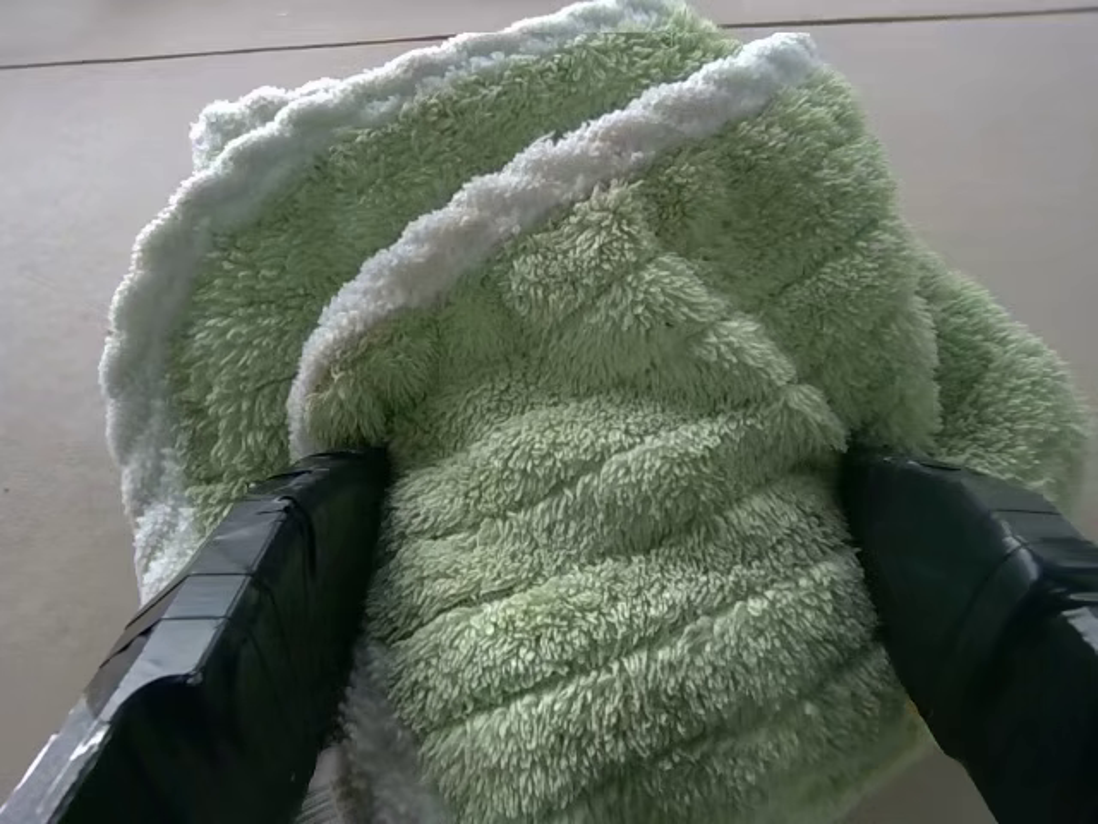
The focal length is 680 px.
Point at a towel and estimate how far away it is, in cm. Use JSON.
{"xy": [618, 431], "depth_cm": 8.4}
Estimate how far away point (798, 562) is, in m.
0.080
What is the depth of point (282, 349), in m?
0.095
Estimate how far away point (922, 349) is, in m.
0.092
